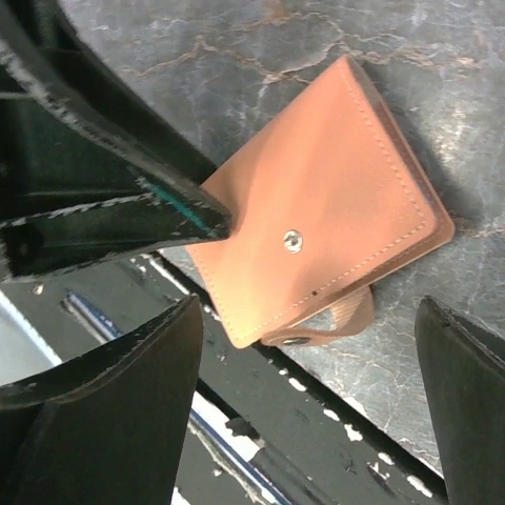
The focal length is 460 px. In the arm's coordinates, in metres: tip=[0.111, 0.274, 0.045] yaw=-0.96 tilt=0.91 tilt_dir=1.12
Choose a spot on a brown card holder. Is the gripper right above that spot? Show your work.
Brown card holder: pixel (323, 188)
Spot straight below the gripper: (336, 294)
Offset right in the image ≈ -0.006 m
Offset up in the image ≈ 0.038 m
Image right, in the arm's axes = (cos(yaw), sin(yaw)) = (cos(-0.96), sin(-0.96)) = (0.574, -0.819)
Image up, in the arm's axes = (-sin(yaw), cos(yaw)) = (0.819, 0.574)
Move = offset right * image right + offset up * image up = -0.006 * (0.574, -0.819) + 0.038 * (0.819, 0.574) = (0.028, 0.027) m
Target = tip + move = (0.111, 0.274) + (0.028, 0.027) = (0.139, 0.301) m
Distance to move = sqrt(0.028^2 + 0.027^2) = 0.039 m
Lined up (within 0.02 m)? 0.039 >= 0.02, so no
